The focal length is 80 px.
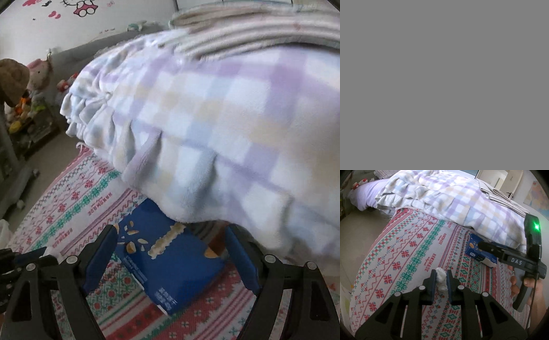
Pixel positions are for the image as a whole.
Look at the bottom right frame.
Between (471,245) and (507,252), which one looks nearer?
(507,252)

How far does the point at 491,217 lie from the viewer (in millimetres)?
167

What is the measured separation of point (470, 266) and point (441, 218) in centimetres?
13.9

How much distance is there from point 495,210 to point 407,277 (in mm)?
259

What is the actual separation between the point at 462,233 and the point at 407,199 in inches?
8.16

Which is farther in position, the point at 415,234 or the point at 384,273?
the point at 415,234

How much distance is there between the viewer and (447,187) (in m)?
0.18

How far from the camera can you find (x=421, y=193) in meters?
0.18

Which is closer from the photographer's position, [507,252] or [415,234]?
[507,252]

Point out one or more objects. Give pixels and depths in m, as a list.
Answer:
- crumpled white tissue (441, 279): 0.113 m
- patterned bed sheet (402, 253): 0.134 m

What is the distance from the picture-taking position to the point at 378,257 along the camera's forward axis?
0.367ft

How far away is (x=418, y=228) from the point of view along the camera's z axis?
0.18 metres

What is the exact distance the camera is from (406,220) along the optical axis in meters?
0.19

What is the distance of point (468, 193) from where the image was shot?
165 mm

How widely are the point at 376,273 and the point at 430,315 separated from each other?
0.11 meters

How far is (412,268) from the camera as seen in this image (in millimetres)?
125

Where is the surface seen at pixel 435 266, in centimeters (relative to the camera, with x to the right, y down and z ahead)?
(-1.0, 2.6, 14.0)

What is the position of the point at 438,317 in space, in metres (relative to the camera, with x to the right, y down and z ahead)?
(-0.003, 0.096, 0.091)
